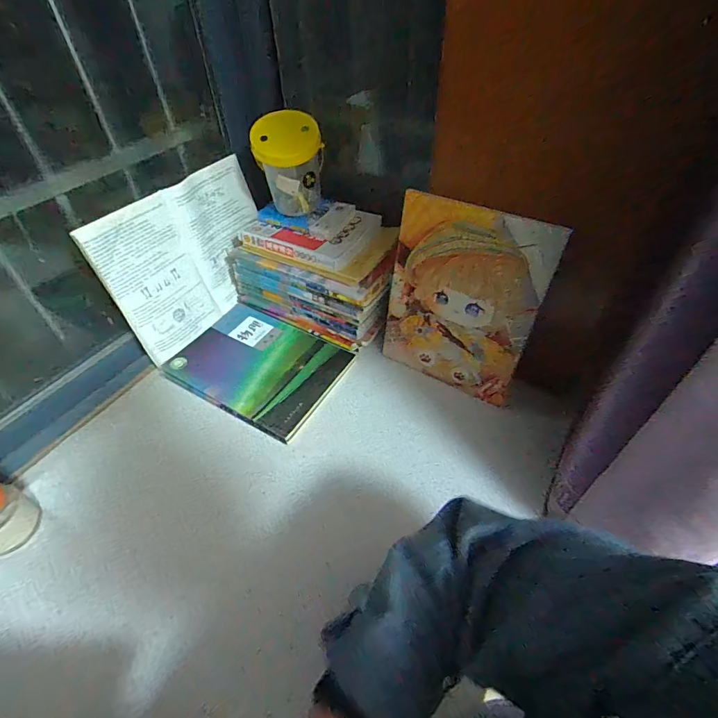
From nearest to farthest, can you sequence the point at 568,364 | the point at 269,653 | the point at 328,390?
the point at 269,653 → the point at 568,364 → the point at 328,390

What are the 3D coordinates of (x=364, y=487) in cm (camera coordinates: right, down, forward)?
(0.8, 19.1, 60.2)

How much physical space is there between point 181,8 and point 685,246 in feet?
2.613

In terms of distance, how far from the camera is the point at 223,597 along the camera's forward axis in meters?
0.501

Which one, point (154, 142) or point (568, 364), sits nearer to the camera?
point (568, 364)

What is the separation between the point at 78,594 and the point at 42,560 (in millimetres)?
85

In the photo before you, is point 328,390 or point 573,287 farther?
point 328,390

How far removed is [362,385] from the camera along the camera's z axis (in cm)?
71.7

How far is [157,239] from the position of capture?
0.722m

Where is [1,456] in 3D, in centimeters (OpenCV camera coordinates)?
(-55.8, 15.2, 63.1)

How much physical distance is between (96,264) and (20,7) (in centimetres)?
32.6

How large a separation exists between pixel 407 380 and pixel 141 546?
47.4cm

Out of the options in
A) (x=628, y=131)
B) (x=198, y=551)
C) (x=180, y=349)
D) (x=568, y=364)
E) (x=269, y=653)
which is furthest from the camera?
(x=180, y=349)

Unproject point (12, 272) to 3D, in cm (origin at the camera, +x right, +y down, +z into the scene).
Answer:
(-53.5, -13.3, 62.5)

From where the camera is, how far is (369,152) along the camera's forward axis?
2.963 feet

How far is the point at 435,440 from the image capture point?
63.9cm

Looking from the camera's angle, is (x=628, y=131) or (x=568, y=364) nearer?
(x=628, y=131)

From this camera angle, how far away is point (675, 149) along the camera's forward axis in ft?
1.140

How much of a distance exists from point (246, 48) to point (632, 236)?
0.700 m

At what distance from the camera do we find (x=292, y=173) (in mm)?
744

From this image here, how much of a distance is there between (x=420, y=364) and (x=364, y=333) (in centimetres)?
11.7

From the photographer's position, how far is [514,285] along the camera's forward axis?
57.3 centimetres

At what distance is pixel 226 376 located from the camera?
0.733 m
